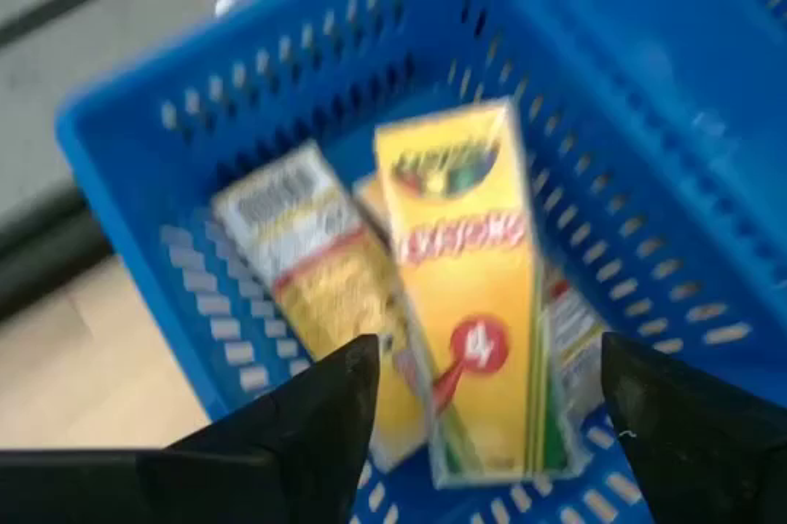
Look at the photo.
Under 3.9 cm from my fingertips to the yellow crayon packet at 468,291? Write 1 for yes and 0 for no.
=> 1
